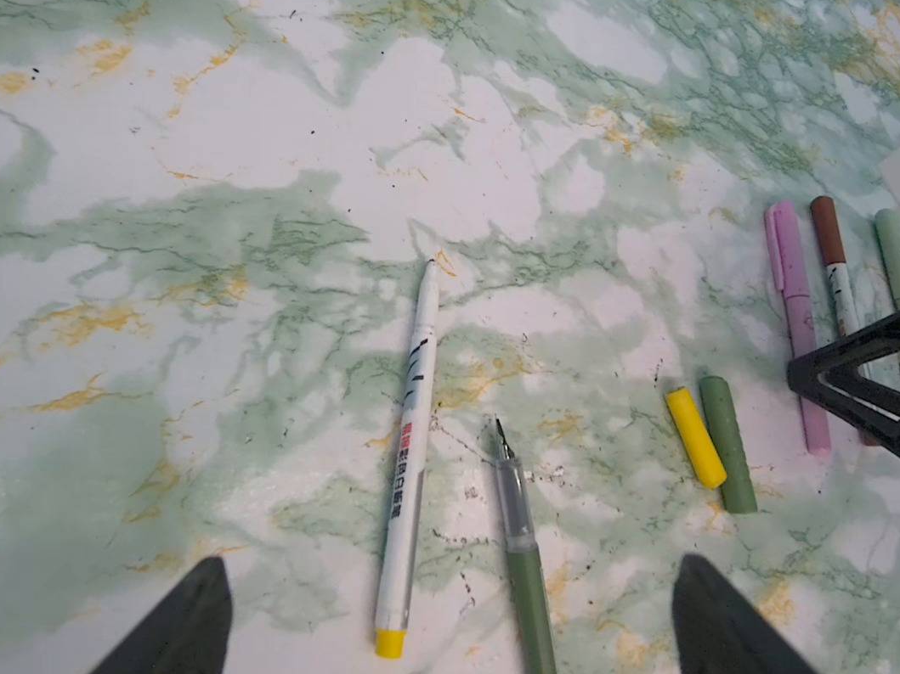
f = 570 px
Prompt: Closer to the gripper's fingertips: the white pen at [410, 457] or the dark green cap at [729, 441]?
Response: white pen

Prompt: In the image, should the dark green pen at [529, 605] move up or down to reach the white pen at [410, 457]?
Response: up

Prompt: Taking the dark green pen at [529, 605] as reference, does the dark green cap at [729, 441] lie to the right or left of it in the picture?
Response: right

